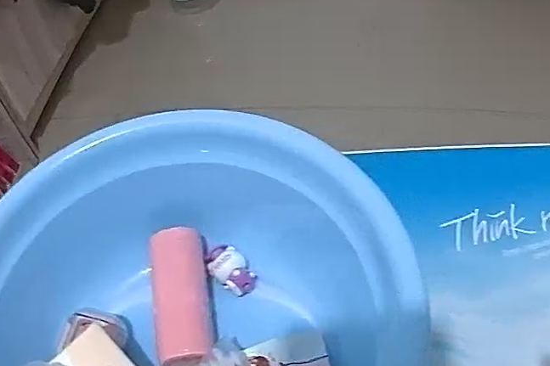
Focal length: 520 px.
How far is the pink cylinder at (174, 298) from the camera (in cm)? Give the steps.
True size ~ 3.6 cm
Edges: (152, 301), (210, 294)
Size in pixels = sqrt((210 - 152)**2 + (301 - 294)**2) = 58 px
Distance from the camera = focal length * true size / size in pixels = 520 * 3.6 / 58 = 32.3 cm
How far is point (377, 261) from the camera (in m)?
0.251
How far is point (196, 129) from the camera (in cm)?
29.2
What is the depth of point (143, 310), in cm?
32.6
